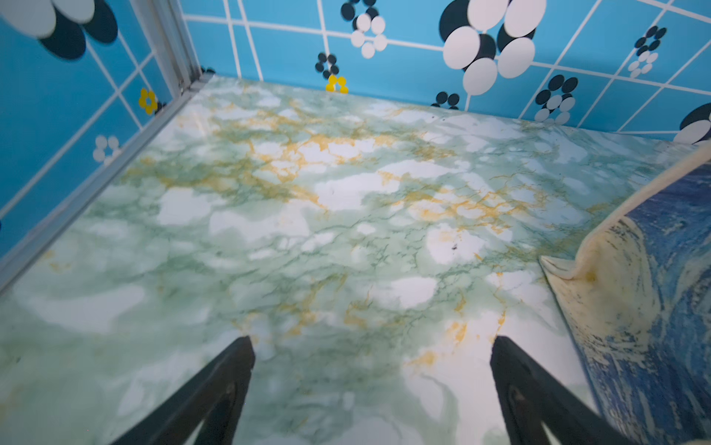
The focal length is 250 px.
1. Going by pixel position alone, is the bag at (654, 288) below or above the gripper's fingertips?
In the shot, the bag at (654, 288) is above the gripper's fingertips.
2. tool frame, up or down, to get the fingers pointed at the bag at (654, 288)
Move the gripper down.
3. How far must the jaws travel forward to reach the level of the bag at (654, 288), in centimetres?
6.1 centimetres along the approach axis.
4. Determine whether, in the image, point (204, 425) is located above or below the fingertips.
Point (204, 425) appears below the fingertips in the image.
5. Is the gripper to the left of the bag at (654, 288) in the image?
yep
